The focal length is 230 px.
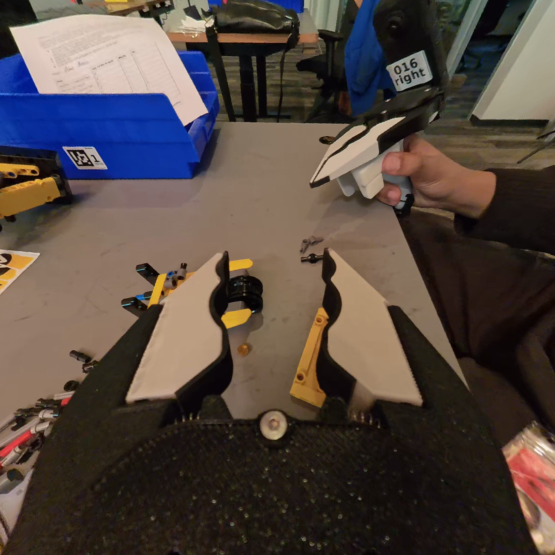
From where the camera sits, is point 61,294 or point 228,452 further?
point 61,294

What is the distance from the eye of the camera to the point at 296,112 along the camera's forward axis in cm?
245.6

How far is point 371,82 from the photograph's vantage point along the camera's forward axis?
1439mm

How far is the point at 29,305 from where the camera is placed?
208mm

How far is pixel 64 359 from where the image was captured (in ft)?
0.588

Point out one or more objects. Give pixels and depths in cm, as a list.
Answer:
- grey desk (270, 186): 32.5 cm

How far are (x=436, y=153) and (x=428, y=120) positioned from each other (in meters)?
0.047

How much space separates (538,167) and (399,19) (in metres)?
2.540

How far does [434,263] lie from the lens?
26.4 cm

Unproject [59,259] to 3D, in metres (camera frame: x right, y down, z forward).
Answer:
(-0.226, -0.018, 0.241)

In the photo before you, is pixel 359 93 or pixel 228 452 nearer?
pixel 228 452

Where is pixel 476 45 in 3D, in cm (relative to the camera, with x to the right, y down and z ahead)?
(325.4, -378.3, 380.2)

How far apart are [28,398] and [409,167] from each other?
0.367 meters

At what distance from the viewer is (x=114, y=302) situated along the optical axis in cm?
21.0

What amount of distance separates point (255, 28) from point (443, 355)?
61.34 inches

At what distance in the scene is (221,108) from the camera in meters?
2.530

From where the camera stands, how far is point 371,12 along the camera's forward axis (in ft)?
4.104

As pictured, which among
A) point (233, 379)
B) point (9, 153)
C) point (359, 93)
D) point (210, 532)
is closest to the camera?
point (210, 532)
